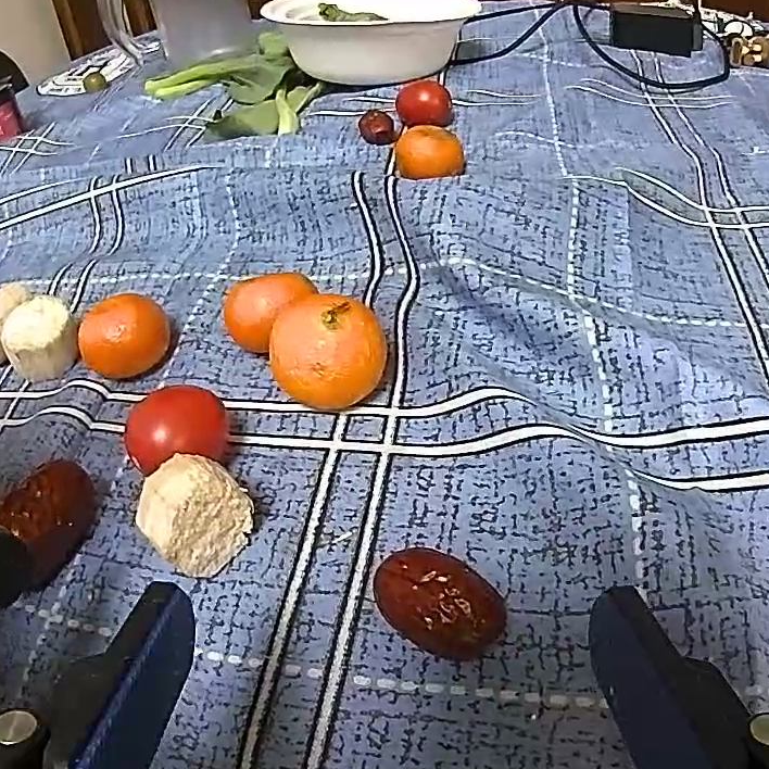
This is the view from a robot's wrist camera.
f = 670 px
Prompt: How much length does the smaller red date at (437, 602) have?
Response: ~0.032 meters

